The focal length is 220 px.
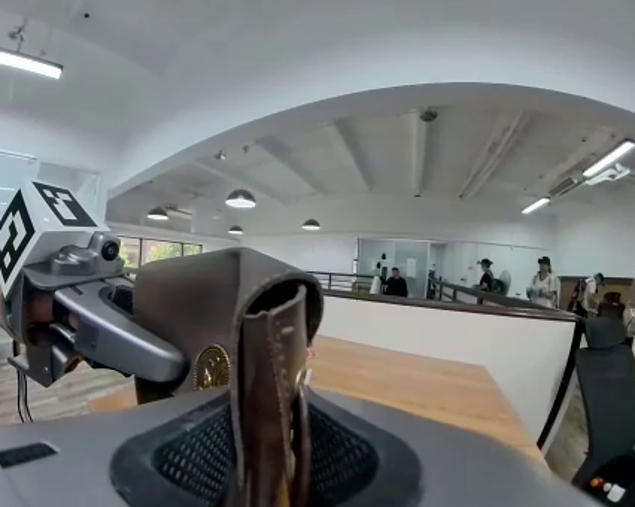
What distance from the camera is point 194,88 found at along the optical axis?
1.89 meters

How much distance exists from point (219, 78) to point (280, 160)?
125.76 inches

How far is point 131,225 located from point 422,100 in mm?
6692

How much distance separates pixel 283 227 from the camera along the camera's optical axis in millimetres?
7549

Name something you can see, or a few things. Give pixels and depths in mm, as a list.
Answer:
- brass stud (212,370): 107 mm

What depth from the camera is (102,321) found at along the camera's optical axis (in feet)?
0.32

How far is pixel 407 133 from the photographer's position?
4087 millimetres

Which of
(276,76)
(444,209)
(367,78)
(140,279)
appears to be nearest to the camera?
(140,279)

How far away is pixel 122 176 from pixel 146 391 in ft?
11.93

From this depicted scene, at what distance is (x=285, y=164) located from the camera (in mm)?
5125

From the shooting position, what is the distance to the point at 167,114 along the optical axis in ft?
6.72

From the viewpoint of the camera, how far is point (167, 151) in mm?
1962

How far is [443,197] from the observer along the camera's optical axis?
6.33 metres

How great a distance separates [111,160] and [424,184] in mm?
7133

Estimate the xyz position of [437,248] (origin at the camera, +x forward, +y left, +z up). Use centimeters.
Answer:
(658.6, -361.7, 20.0)

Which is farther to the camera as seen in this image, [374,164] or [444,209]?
[444,209]

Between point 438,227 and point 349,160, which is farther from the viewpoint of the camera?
point 438,227

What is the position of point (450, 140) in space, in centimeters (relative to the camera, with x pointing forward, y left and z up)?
(399.6, -262.7, 219.1)
